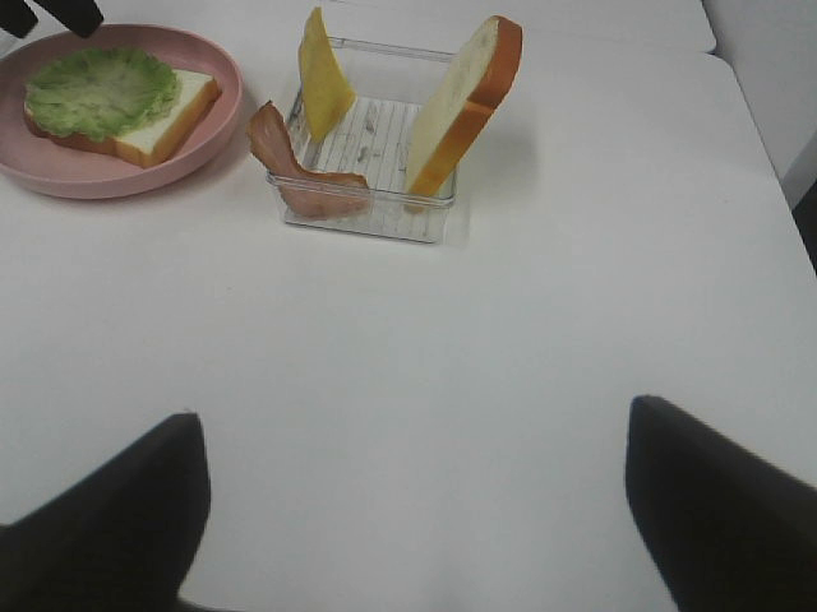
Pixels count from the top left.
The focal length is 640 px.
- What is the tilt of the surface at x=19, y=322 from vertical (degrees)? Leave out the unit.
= 90
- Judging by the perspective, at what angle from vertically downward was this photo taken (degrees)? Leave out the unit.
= 37
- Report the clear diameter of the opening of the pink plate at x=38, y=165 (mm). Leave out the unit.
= 191
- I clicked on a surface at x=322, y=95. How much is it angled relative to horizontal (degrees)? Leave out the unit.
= 78
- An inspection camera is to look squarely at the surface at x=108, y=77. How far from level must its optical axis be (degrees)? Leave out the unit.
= 88
